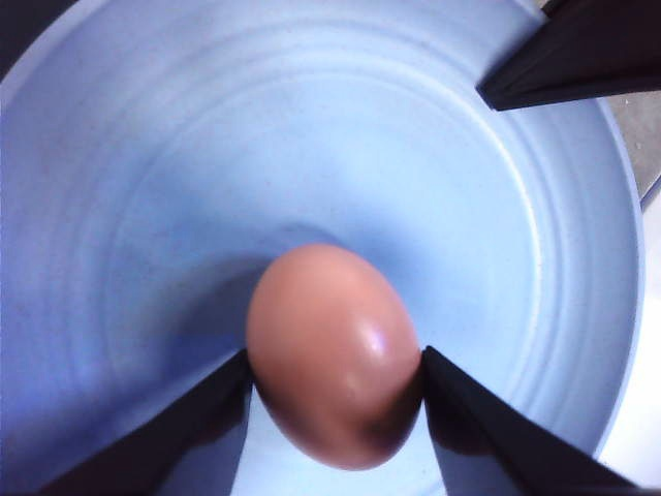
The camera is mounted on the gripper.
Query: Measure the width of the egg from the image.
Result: 3.9 cm.
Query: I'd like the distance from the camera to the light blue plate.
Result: 12.2 cm.
